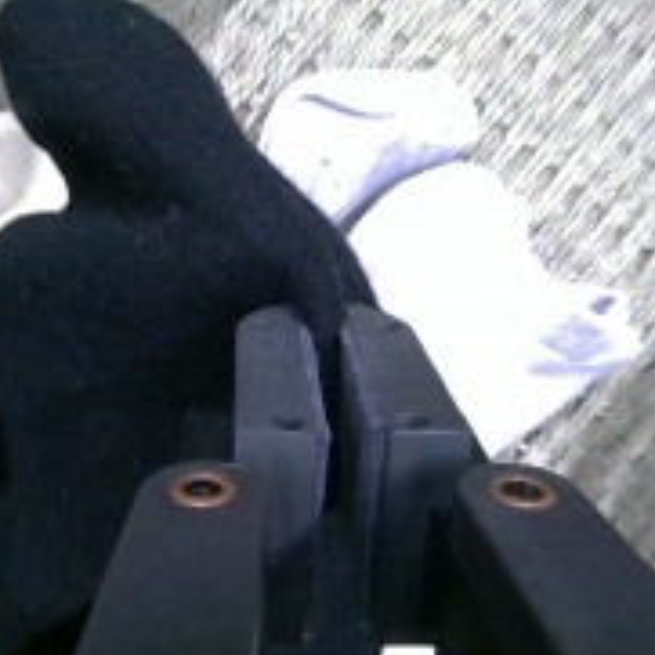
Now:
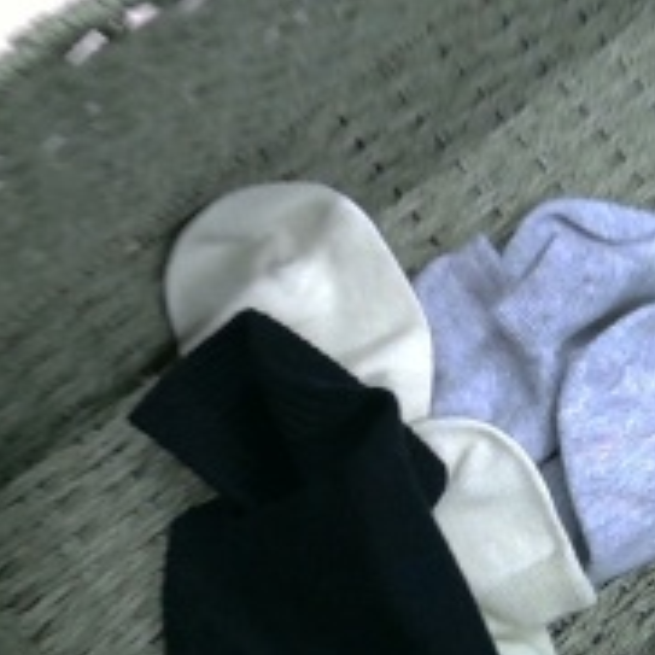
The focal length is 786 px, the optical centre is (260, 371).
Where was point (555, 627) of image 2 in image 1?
hidden
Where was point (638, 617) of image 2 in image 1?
hidden
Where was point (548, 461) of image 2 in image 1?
hidden
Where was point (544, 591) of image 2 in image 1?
hidden
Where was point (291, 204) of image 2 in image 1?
out of view
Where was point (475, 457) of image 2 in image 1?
hidden
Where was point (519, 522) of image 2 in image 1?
hidden
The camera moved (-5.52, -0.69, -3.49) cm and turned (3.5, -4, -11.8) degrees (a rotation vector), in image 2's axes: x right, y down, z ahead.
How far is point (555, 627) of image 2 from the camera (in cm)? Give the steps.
Match in image 1: hidden, so can't triangulate
Depth ≈ 25.1 cm
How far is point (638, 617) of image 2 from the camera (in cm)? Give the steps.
Match in image 1: hidden, so can't triangulate
Depth ≈ 25.4 cm
